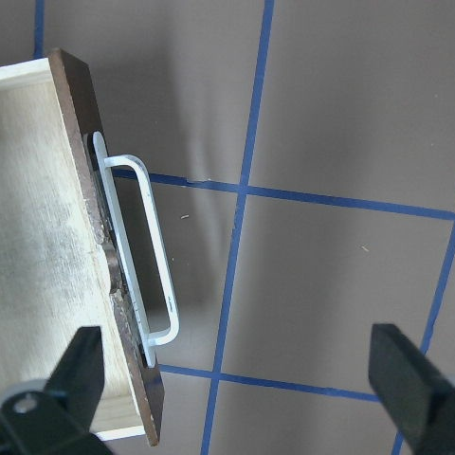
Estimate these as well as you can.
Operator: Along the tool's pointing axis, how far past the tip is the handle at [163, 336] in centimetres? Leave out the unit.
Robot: 20.1
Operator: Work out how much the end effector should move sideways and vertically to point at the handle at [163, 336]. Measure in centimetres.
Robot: left by 5.0, down by 10.0
